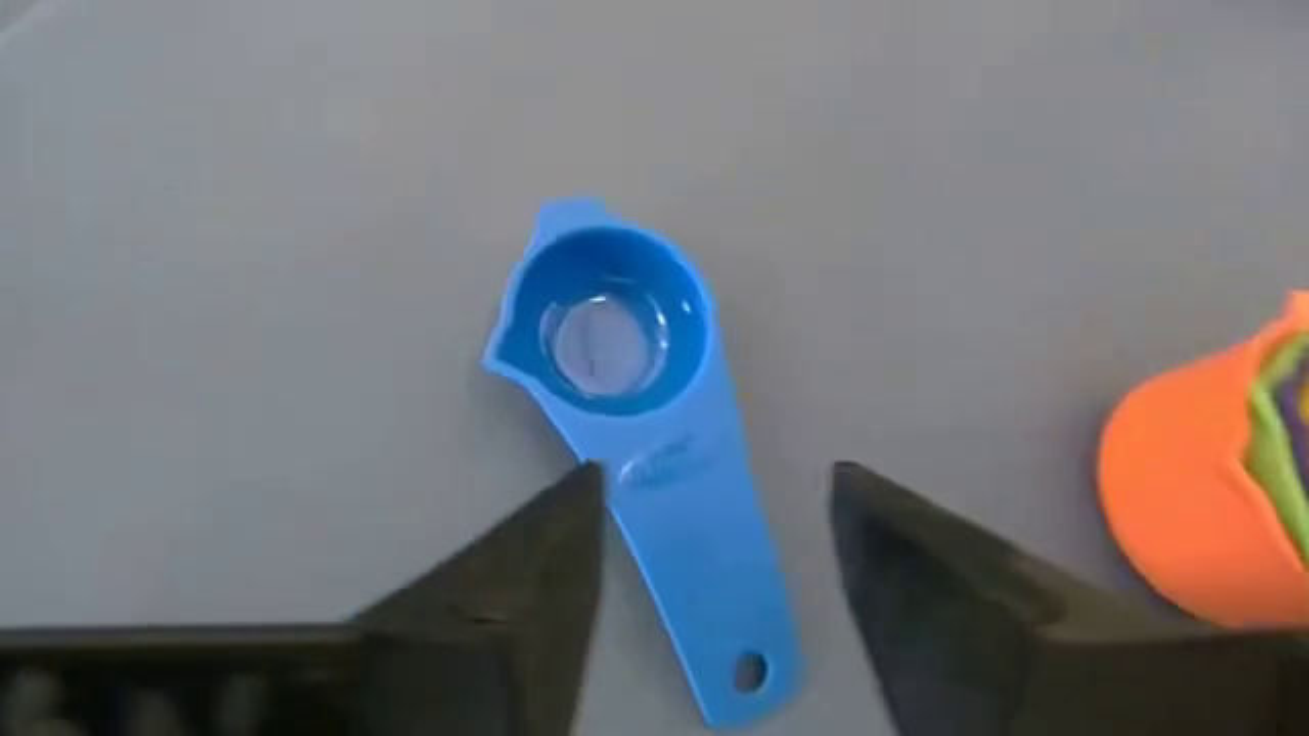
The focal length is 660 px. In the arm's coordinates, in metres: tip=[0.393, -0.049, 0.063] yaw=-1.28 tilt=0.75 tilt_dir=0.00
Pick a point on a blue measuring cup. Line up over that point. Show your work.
Blue measuring cup: at (620, 420)
Where the gripper would land: (640, 534)
Offset right in the image ≈ -0.007 m
Offset up in the image ≈ 0.027 m
Image right, in the arm's axes = (cos(yaw), sin(yaw)) = (cos(-1.28), sin(-1.28)) = (0.287, -0.958)
Image up, in the arm's axes = (-sin(yaw), cos(yaw)) = (0.958, 0.287)
Move = offset right × image right + offset up × image up = -0.007 × (0.287, -0.958) + 0.027 × (0.958, 0.287) = (0.024, 0.014) m
New position = tip + move = (0.393, -0.049) + (0.024, 0.014) = (0.417, -0.035) m
Length of the move = √(0.024² + 0.014²) = 0.028 m
Lined up before the move (within 0.02 m)? 0.028 ≥ 0.02, so no
